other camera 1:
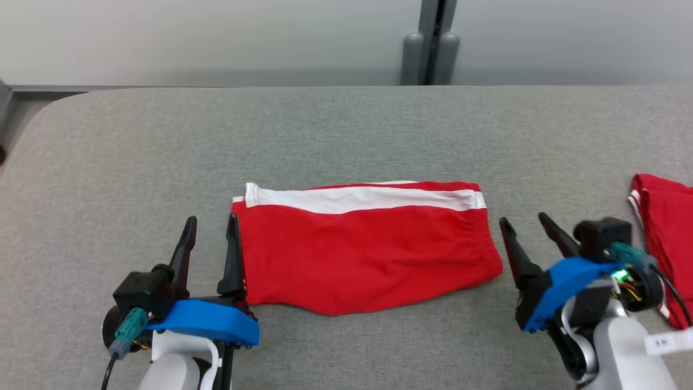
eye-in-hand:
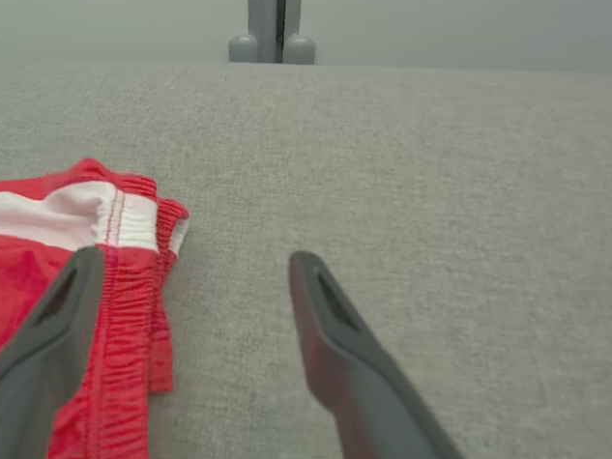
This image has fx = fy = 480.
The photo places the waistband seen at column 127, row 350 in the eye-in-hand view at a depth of 13.7 centimeters.
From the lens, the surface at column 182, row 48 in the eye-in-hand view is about 63.2 centimeters away.
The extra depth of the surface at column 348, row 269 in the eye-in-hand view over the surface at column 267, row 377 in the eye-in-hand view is 3.7 centimeters.
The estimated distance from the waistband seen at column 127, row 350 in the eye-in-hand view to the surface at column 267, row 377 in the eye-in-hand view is 5.6 centimeters.
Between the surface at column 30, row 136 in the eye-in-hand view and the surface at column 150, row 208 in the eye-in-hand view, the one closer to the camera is the surface at column 150, row 208 in the eye-in-hand view.
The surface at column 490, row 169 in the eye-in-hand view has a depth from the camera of 26.6 centimeters.
